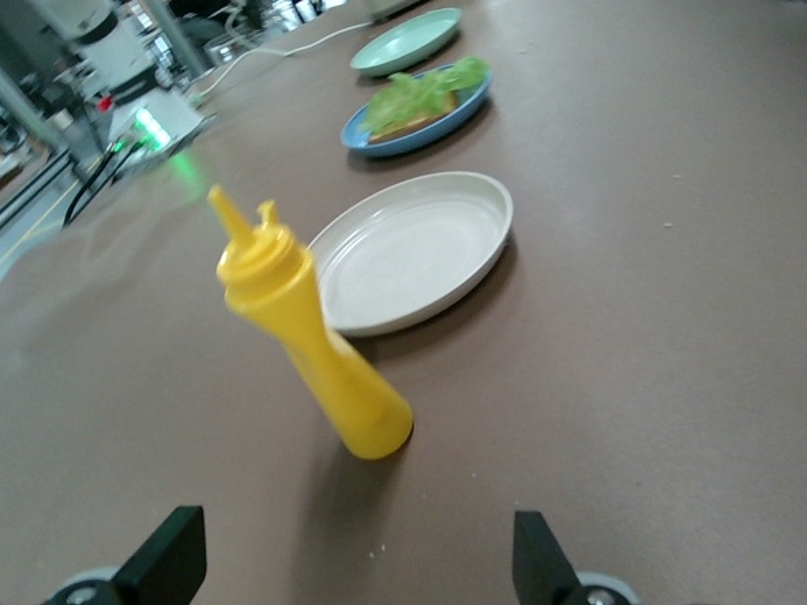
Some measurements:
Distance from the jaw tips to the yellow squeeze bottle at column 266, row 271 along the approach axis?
7.1 cm or so.
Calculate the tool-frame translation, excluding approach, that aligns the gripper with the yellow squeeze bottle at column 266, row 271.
You'd move 4.5 cm to the left and 7.7 cm up.
